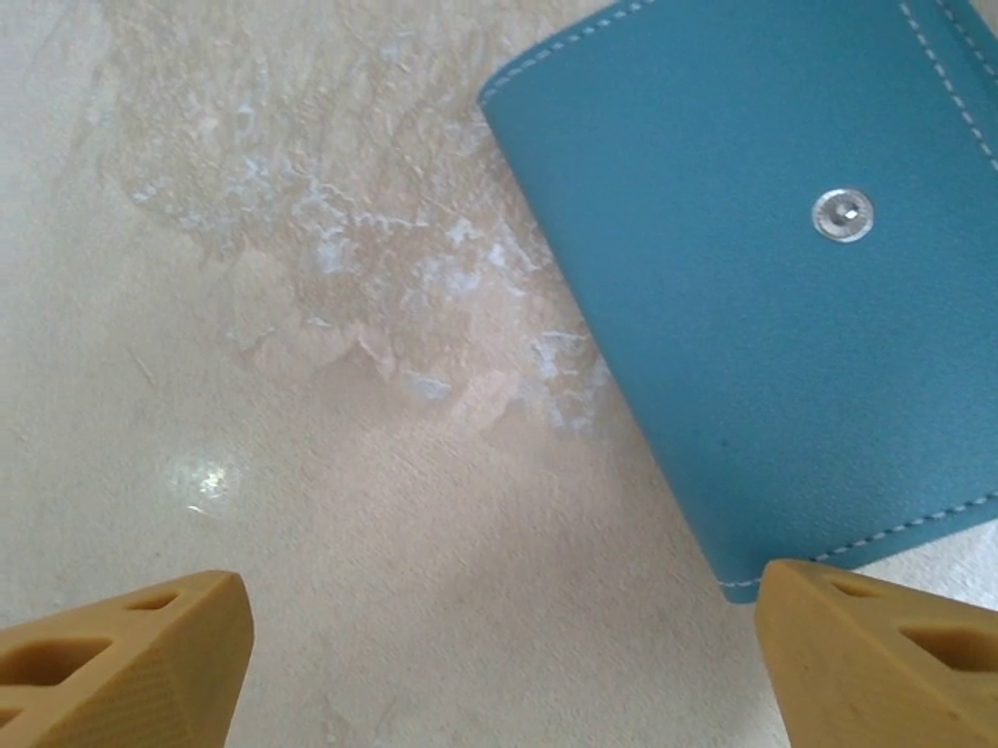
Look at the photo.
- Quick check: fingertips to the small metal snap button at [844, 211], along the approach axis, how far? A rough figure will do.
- 3 centimeters
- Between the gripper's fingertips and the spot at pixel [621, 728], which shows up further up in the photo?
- the gripper's fingertips
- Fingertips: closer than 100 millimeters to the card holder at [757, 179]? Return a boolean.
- true
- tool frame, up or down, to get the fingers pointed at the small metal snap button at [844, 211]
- up
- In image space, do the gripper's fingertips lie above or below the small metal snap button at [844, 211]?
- below
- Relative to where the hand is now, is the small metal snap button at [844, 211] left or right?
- right
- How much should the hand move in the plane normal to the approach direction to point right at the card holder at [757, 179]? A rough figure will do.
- right: 4 centimeters and up: 6 centimeters
